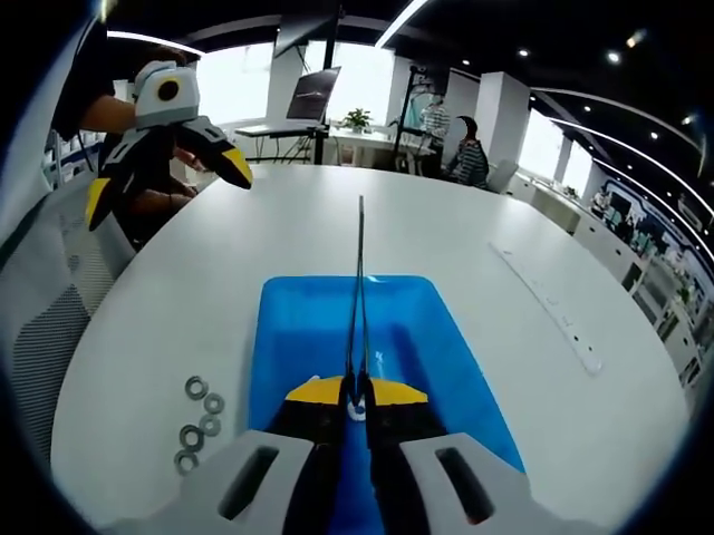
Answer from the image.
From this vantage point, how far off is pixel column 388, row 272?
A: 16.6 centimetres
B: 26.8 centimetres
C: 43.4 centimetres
B

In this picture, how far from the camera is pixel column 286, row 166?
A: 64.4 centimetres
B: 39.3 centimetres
A

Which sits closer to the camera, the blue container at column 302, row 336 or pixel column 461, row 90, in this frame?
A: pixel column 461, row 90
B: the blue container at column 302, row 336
B

